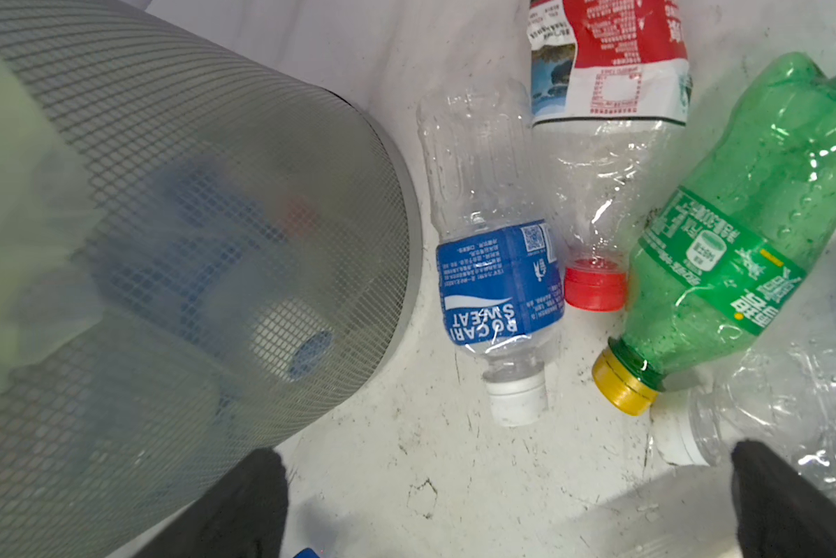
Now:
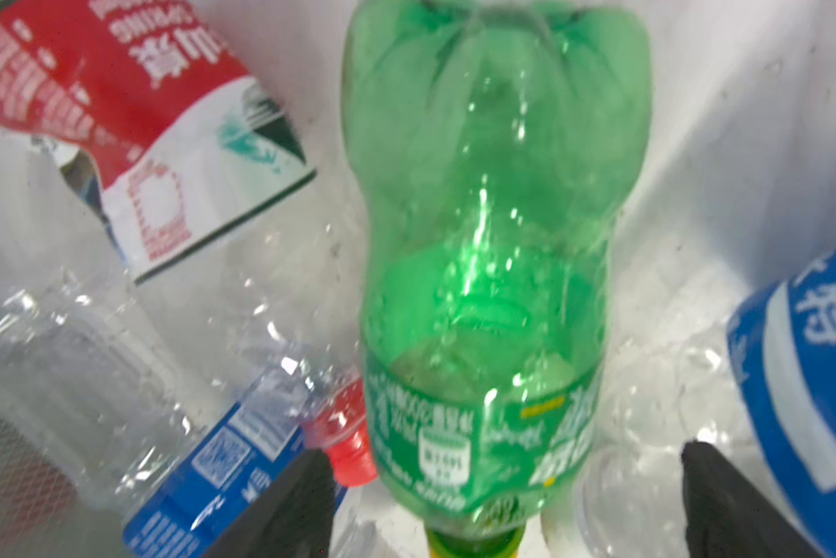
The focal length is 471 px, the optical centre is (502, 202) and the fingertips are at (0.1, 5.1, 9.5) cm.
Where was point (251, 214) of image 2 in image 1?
[670, 120]
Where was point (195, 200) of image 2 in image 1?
[648, 98]
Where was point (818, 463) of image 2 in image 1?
out of view
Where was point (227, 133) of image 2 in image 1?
[681, 79]
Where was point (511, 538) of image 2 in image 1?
[662, 378]
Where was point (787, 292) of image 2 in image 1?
out of view
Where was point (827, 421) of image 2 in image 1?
out of view
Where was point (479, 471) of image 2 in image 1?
[719, 269]
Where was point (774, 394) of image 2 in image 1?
out of view
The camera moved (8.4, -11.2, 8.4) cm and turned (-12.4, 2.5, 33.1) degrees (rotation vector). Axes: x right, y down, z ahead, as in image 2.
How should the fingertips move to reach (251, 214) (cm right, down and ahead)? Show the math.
Match in image 1: (670, 120)
Lens distortion: small
Corrected for the turn = (670, 120) rotated by (12.4, -2.5, -33.1) degrees = (554, -65)
Shift in x = 554 - 251 = 303 px
Pixels from centre = 554 - 502 = 52 px
Depth = (focal length · move right - pixels from centre · move ahead) / shift = (471 · 8.4 - 52 · 8.4) / 303 = (3956.4 - 436.8) / 303 = 3519.6 / 303 = 11.6 cm
Right of the camera = (x - centre x) · depth / focal length = (251 - 502) · 11.6 / 471 = -6.2 cm
Down from the camera = (y - centre y) · depth / focal length = (214 - 202) · 11.6 / 471 = 0.3 cm
From the fingertips = (right, down, depth) - fingertips = (-6.2, 0.3, 11.6) - (0.1, 5.1, 9.5) = (-6.3, -4.8, 2.1) cm
Between the fingers? no
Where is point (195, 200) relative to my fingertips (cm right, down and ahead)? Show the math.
Match in image 1: (648, 98)
Lens distortion: small
Corrected for the turn = (648, 98) rotated by (12.4, -2.5, -33.1) degrees = (522, -74)
Shift in x = 522 - 195 = 327 px
Pixels from centre = 522 - 502 = 20 px
Depth = (focal length · move right - pixels from centre · move ahead) / shift = (471 · 8.4 - 20 · 8.4) / 327 = (3956.4 - 168) / 327 = 3788.4 / 327 = 11.6 cm
Right of the camera = (x - centre x) · depth / focal length = (195 - 502) · 11.6 / 471 = -7.6 cm
Down from the camera = (y - centre y) · depth / focal length = (200 - 202) · 11.6 / 471 = 0.0 cm
From the fingertips = (right, down, depth) - fingertips = (-7.6, 0.0, 11.6) - (0.1, 5.1, 9.5) = (-7.7, -5.1, 2.1) cm
Between the fingers? no
